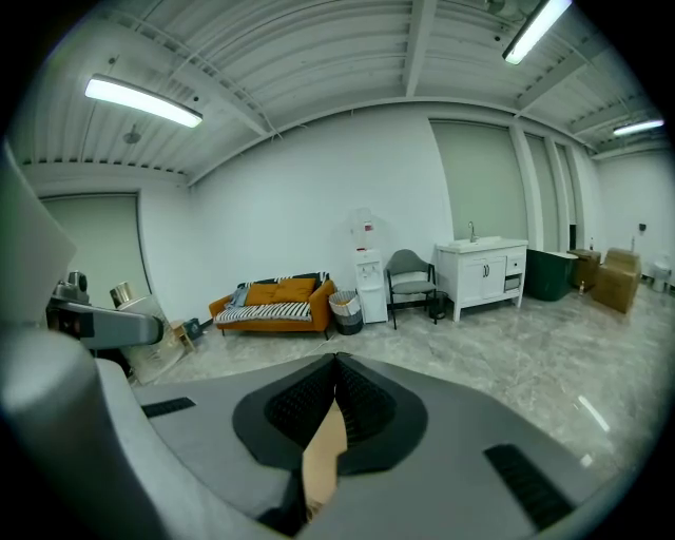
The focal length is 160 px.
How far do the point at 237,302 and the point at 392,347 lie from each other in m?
2.026

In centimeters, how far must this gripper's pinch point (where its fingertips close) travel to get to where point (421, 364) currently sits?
132.7

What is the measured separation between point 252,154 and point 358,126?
154.0cm

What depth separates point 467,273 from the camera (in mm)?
1322

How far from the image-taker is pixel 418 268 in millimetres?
1730

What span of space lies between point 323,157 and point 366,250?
4.291ft

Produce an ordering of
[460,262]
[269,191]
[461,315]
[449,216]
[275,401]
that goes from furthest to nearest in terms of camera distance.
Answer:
1. [269,191]
2. [449,216]
3. [461,315]
4. [460,262]
5. [275,401]

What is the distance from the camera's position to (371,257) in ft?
5.372

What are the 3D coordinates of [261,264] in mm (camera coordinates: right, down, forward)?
(-1115, -119, 2219)

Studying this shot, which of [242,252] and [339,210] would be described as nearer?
[339,210]

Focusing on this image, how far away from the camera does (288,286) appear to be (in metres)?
1.983

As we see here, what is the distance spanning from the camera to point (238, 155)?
1.906 metres

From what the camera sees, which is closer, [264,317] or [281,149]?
[264,317]

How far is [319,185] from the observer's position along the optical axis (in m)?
1.840

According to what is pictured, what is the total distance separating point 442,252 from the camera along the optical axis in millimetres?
1642

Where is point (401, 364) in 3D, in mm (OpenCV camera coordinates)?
(511, 728, 1106)

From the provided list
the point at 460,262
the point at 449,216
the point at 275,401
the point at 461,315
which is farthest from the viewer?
the point at 449,216

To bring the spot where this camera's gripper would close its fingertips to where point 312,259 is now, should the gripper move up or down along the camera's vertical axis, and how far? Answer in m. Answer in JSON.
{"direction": "up", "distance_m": 0.214}

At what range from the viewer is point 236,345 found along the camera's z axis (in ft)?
5.572

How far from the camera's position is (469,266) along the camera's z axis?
130.1 cm

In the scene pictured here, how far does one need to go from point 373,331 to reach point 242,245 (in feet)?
7.228

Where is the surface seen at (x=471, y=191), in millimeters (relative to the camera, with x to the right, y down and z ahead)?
(1771, -1060, 1578)

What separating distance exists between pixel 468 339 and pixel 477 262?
747 mm

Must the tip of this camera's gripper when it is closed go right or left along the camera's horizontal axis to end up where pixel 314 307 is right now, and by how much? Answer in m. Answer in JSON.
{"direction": "left", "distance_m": 0.203}

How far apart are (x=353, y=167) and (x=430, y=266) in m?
1.462

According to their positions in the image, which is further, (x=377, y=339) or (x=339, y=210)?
(x=339, y=210)

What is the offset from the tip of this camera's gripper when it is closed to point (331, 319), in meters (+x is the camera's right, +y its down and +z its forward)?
(-0.050, 0.489, 1.690)
